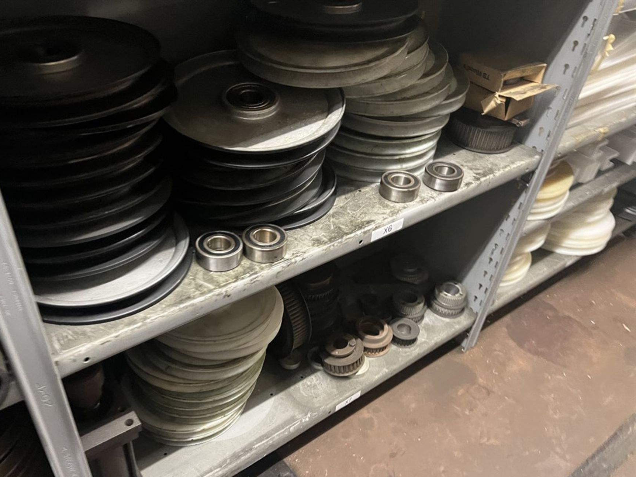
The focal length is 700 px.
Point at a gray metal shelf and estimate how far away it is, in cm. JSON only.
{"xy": [301, 258], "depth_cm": 97.0}
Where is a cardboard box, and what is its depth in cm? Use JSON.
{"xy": [501, 83], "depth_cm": 117.1}
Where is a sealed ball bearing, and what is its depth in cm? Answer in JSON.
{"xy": [219, 251], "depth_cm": 95.5}
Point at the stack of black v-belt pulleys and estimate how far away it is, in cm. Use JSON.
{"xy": [81, 159], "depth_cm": 77.4}
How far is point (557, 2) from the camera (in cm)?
116.6
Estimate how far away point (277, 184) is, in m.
0.984
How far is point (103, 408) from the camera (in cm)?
101.3
